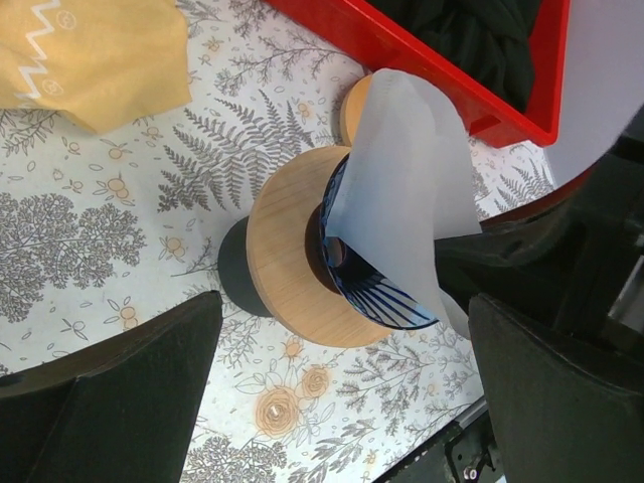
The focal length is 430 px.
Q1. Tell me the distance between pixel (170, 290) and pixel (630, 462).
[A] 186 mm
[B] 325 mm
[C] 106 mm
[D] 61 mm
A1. B

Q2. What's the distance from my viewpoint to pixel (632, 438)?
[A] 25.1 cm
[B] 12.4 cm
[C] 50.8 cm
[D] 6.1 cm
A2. D

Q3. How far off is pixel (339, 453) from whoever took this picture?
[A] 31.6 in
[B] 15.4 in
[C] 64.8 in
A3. B

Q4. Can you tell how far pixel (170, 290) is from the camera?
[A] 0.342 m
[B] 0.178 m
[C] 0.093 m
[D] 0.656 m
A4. A

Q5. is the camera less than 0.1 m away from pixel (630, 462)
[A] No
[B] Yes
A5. B

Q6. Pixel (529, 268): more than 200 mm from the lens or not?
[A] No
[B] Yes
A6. A

